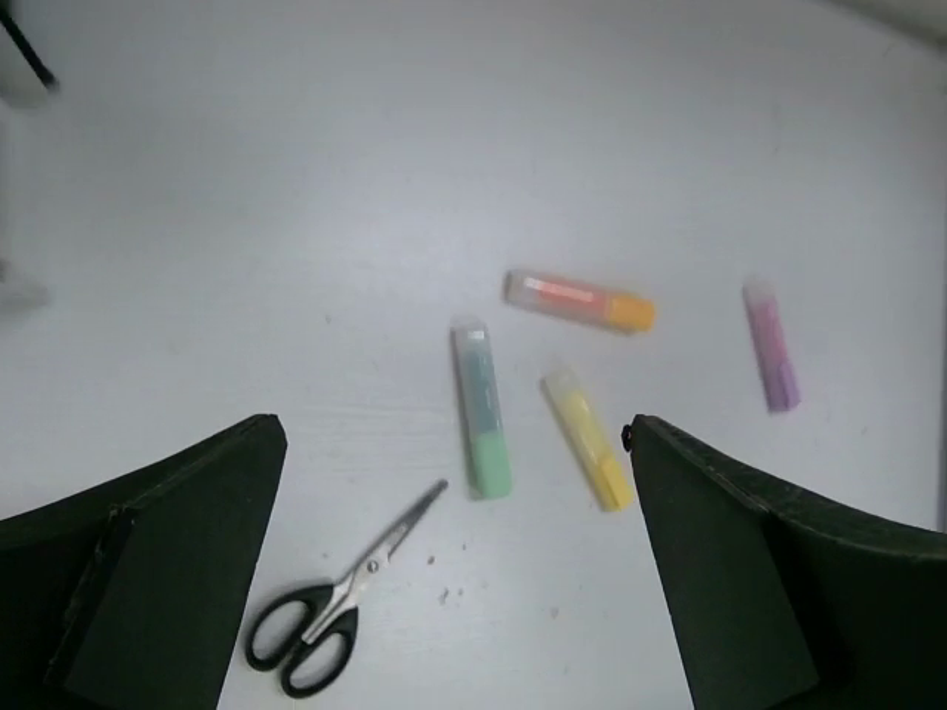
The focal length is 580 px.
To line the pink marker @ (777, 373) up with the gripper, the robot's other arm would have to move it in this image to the left.
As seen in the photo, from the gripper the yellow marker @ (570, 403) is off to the right.
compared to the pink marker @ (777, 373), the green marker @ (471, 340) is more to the left in this shot.
